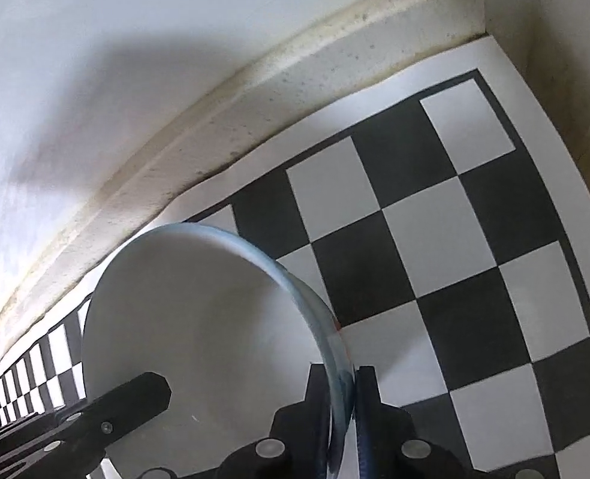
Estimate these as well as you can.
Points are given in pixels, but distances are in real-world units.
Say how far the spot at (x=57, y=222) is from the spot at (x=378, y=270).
The distance is about 21.1cm.
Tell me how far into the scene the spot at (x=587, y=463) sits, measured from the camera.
Estimated at 9.9cm.
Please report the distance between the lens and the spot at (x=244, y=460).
Maybe 6.7cm.
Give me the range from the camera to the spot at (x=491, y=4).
I'd estimate 12.7cm.
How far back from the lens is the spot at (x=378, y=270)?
I'd estimate 15.9cm.
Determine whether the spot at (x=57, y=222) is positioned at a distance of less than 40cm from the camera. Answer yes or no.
yes
